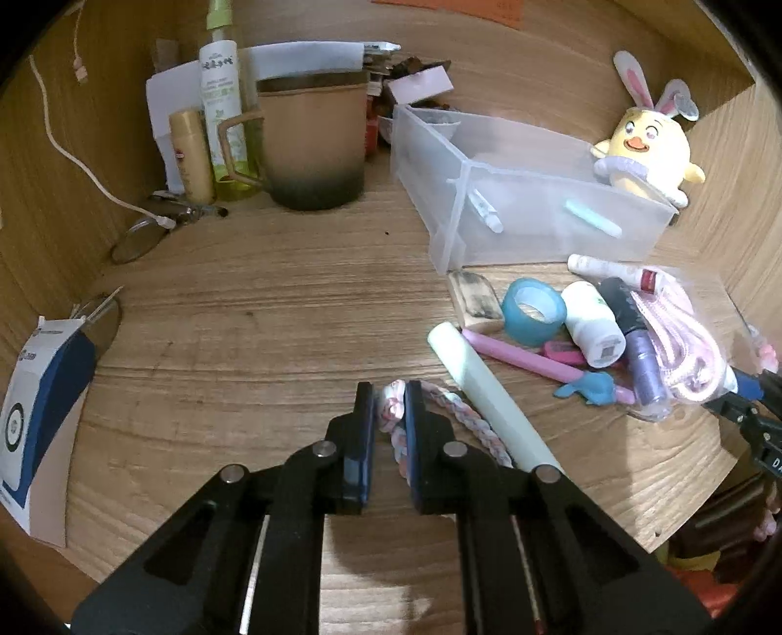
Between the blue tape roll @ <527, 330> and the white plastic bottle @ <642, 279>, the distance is 9 centimetres.
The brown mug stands 11 centimetres high.
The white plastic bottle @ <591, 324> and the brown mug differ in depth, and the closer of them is the white plastic bottle.
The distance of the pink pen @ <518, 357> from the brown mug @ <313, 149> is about 19 centimetres.
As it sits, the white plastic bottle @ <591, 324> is 3 centimetres tall.
